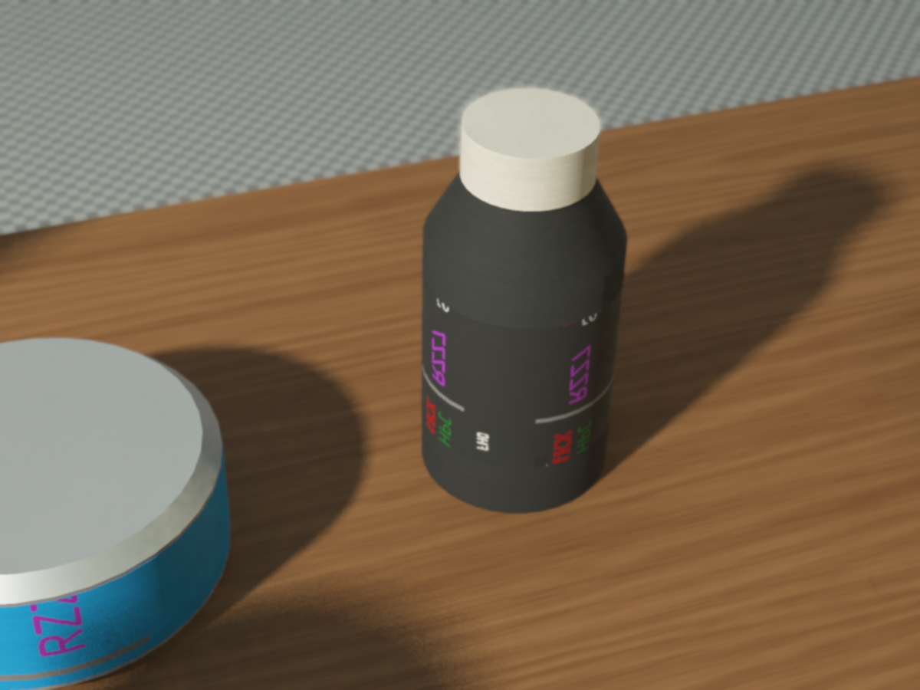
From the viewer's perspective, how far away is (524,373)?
36.1cm

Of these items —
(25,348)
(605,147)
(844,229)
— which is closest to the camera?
(25,348)

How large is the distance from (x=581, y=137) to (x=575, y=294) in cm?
3.4

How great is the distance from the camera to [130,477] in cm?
34.5

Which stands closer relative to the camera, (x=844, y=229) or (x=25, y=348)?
(x=25, y=348)

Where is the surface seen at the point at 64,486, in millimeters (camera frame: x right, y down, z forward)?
(-84, 30, 342)

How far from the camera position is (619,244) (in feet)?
1.177

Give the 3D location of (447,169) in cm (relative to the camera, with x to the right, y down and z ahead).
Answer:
(-0.4, -5.6, 50.9)

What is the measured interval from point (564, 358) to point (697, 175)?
0.167 meters

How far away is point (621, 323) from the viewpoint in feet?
1.470

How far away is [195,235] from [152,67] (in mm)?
1862

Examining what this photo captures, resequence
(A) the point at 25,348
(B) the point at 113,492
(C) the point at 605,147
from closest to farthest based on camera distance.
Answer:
(B) the point at 113,492
(A) the point at 25,348
(C) the point at 605,147

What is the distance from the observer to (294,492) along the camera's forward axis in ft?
1.288

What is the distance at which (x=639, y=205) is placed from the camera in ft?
1.625

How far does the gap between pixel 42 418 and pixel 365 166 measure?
1.735 meters

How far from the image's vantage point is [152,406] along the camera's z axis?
1.191 feet

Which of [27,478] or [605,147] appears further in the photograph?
[605,147]

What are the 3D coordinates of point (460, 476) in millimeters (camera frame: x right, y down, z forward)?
(0, 32, 387)

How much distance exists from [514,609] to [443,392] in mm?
52

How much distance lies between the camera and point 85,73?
7.391 ft

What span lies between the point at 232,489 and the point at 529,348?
0.087 metres

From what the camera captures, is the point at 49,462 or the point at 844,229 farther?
the point at 844,229

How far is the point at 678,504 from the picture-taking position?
1.285 feet
